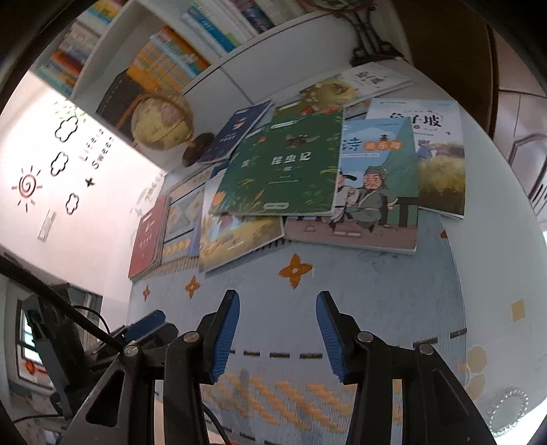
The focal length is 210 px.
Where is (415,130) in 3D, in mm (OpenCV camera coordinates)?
(197, -158, 219)

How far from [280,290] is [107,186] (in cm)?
198.8

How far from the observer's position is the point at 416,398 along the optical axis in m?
0.04

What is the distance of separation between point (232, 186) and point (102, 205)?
1734 millimetres

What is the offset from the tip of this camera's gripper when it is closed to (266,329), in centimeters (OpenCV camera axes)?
(-1.3, 6.8, 11.1)

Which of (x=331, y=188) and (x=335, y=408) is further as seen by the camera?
(x=331, y=188)

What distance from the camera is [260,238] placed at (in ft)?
0.94

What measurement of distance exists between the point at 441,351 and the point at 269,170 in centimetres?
33.0

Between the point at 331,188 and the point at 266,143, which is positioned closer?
the point at 331,188

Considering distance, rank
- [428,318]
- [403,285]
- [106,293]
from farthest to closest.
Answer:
[106,293]
[403,285]
[428,318]

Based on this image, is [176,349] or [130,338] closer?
[176,349]

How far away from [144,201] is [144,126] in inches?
16.12

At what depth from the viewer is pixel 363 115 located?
294 mm

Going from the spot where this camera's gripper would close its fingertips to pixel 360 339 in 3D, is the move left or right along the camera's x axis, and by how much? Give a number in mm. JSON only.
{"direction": "right", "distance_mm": 32}

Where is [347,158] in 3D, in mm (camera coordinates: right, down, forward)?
(98, -115, 262)

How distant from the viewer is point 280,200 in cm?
28.4

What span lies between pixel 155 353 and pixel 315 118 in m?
0.39

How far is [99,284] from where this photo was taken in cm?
122.7

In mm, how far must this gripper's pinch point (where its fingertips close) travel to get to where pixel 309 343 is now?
111

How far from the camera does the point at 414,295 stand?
0.17 metres

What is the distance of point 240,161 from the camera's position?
392 millimetres

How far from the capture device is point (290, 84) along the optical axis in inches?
18.98

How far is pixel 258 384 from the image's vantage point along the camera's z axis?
21.2 centimetres

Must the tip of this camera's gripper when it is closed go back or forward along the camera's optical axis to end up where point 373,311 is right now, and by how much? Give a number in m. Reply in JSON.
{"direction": "forward", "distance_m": 0.056}

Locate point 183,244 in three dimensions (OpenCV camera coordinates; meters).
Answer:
(-0.195, 0.003, 0.415)

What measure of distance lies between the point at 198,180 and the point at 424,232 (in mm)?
495

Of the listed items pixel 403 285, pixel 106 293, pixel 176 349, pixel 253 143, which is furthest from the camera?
pixel 106 293
